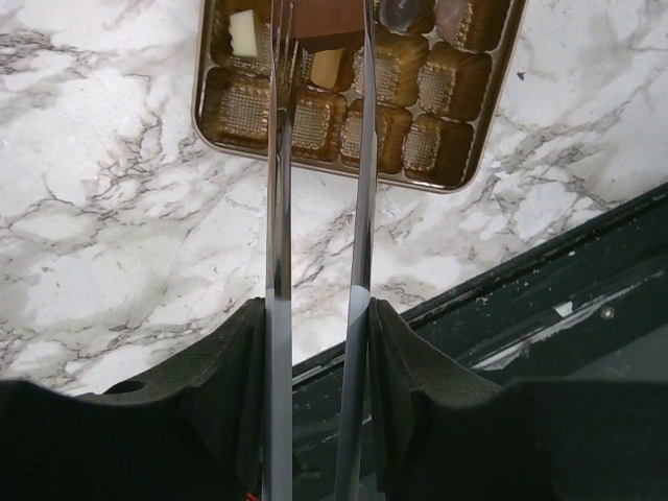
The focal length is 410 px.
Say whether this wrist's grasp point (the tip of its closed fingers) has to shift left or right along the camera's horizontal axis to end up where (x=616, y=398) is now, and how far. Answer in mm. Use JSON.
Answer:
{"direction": "right", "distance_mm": 29}

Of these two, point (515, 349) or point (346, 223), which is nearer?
point (346, 223)

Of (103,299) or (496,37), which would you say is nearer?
(496,37)

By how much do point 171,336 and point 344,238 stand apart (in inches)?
6.49

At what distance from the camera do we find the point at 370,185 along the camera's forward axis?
143 millimetres

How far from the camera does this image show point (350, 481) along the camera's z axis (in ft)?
0.389

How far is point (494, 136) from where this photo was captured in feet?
1.059

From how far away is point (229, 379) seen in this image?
0.083 metres

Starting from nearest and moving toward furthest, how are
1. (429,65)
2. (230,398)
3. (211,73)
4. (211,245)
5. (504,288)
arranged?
1. (230,398)
2. (211,73)
3. (429,65)
4. (211,245)
5. (504,288)

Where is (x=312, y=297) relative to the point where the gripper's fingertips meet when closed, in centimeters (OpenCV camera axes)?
(-1.4, 1.7, 19.5)

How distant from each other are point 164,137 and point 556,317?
37.2cm

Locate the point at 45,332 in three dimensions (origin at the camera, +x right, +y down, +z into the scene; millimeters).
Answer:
(-233, 61, 322)

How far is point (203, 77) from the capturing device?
0.767 feet

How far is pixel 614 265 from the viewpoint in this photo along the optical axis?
37.4cm

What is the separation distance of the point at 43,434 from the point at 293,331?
1.048ft

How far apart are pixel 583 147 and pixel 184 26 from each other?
12.58 inches

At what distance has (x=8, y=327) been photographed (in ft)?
1.041

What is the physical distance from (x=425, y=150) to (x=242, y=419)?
0.256 m

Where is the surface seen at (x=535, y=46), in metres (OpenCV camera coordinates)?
(0.150, -0.158, 0.305)

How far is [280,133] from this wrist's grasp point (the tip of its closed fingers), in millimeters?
66

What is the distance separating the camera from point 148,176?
11.69 inches

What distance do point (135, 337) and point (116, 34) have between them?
224 mm

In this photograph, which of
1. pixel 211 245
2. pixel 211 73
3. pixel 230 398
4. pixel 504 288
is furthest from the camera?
pixel 504 288

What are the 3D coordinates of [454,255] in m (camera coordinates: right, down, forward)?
(0.100, 0.000, 0.350)

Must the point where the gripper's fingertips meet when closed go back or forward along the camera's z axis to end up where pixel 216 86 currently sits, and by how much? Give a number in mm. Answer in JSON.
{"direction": "forward", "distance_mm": 111}

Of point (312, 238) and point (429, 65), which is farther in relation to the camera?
point (312, 238)

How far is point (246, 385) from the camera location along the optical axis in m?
0.099
